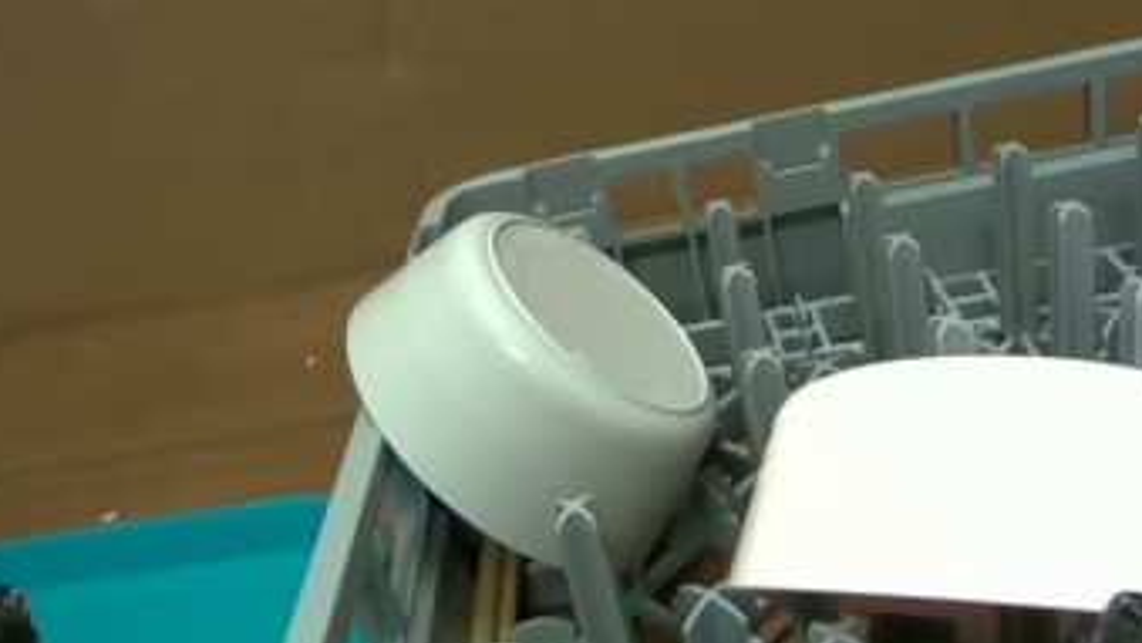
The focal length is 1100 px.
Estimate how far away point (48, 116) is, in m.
0.628
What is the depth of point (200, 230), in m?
0.652
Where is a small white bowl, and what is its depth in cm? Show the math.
Position in the image: (527, 368)
Opposite edges: (411, 261), (666, 516)
Size in the image = sqrt((666 - 411)^2 + (516 - 261)^2) = 361 px
True size: about 10.4 cm
Depth = focal length * true size / size in the image = 1100 * 10.4 / 361 = 31.7 cm
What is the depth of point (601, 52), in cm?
59.0
